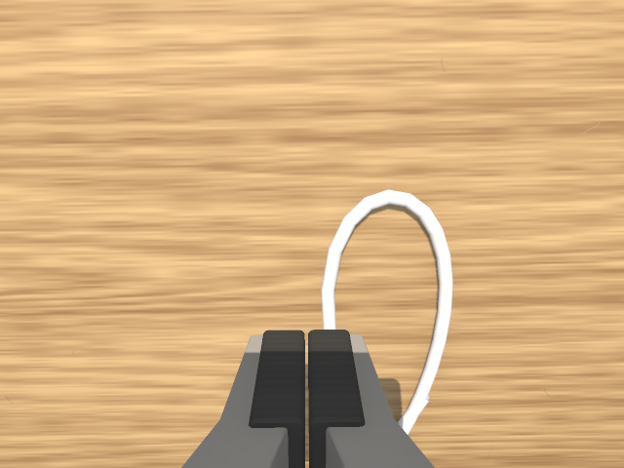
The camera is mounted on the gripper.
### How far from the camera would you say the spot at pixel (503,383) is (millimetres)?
177 millimetres.

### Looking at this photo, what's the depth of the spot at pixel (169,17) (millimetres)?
136 millimetres.

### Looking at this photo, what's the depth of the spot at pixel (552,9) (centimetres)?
13.5 centimetres.

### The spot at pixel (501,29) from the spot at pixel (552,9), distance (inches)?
0.6 inches.

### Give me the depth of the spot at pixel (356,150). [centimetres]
14.8 centimetres.

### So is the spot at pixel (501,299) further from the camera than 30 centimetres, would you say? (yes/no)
No.

